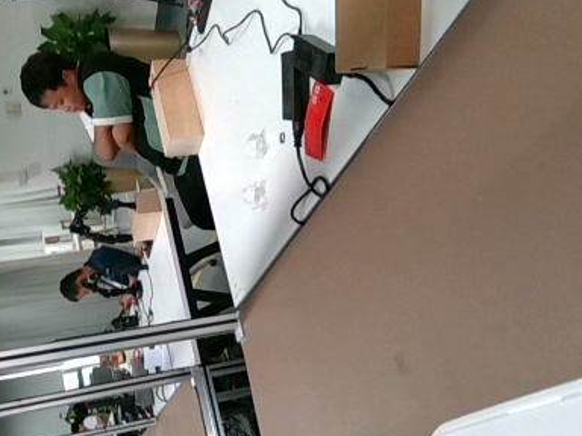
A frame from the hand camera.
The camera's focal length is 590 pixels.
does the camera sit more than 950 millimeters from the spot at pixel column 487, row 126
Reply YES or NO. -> NO.
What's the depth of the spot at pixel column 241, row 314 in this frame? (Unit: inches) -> Around 54.3 inches.
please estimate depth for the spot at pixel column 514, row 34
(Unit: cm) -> Around 55.9 centimeters.
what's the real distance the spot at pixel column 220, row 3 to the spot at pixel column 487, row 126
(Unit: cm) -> Around 85.0 centimeters.
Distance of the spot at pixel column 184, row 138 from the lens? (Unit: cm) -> Around 148.4 centimeters.
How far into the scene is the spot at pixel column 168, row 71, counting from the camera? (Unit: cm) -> Around 153.7 centimeters.
